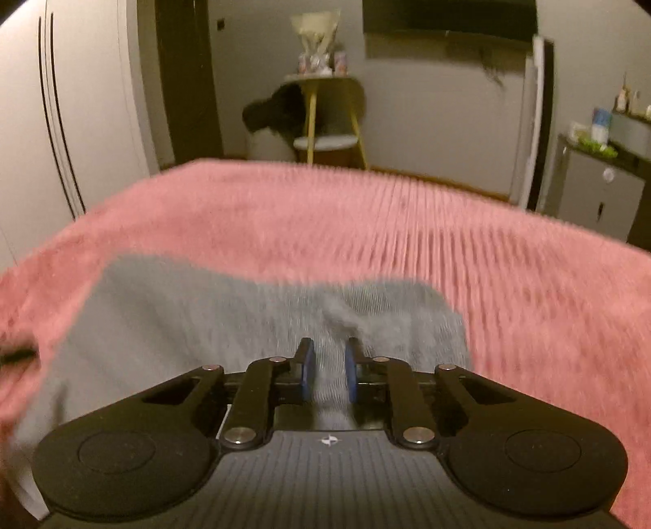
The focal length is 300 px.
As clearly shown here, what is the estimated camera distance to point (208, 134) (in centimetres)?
233.0

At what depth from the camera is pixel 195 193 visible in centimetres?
50.5

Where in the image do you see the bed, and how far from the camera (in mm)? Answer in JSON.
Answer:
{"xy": [529, 285], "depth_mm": 255}

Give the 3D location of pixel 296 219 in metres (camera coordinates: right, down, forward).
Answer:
(-0.050, -0.074, 0.398)

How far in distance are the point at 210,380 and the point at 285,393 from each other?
0.98 inches

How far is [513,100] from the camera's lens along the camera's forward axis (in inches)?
48.27

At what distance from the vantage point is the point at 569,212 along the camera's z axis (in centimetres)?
102.2

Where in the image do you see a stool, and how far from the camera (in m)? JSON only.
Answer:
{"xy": [326, 142], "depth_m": 1.666}

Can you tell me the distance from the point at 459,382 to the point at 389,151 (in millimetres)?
1904

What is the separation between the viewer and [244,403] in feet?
0.229

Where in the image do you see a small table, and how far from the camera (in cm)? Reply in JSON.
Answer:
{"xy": [312, 77], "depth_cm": 134.5}

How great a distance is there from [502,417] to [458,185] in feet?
6.115

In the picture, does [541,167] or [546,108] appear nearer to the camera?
[546,108]

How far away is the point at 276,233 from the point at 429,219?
0.650 ft

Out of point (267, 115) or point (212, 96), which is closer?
point (267, 115)

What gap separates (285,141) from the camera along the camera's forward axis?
5.678ft

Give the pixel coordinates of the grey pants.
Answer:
(204, 309)

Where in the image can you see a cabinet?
(598, 195)

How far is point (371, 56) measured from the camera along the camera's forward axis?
1467 mm

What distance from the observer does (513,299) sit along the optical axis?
0.796ft

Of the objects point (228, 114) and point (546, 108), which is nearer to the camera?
point (546, 108)

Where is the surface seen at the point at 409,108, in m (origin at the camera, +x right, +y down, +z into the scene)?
(0.447, -0.987, 1.562)
